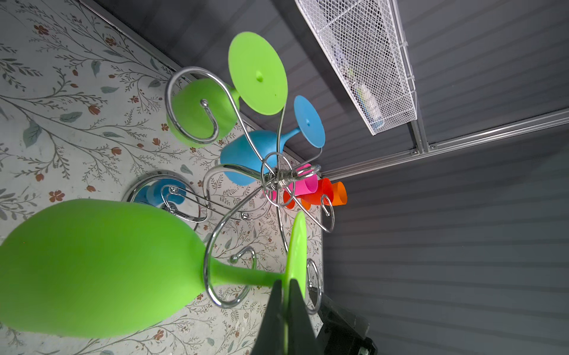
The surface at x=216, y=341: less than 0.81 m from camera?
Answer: yes
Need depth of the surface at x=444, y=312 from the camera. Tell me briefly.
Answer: 0.636 m from the camera.
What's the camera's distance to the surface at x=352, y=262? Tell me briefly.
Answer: Roughly 0.863 m from the viewpoint.
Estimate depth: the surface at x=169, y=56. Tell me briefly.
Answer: Roughly 0.515 m.
